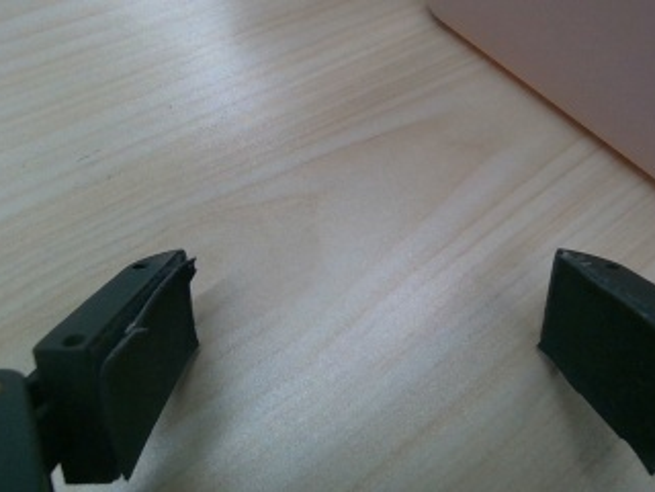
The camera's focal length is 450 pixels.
> How distant is point (279, 247) from point (576, 132), in centimetres? Tell me briefly.
9.7 centimeters
> Give the depth of point (363, 66) relative to the camera. (in centimetres) Tell me briefly.
It's 14.8 centimeters away.
> Quick one: depth of point (482, 310), in centimetres? Tell me briefly.
Estimated at 10.7 centimeters.
> If I'm looking through this camera, how far away is point (230, 351), in centimetres? Tell me briefly.
About 10.2 centimeters from the camera.
> Now find how far point (242, 404) is from point (608, 298). (in centimetres) Tell me briefly.
Close to 7.3 centimeters.
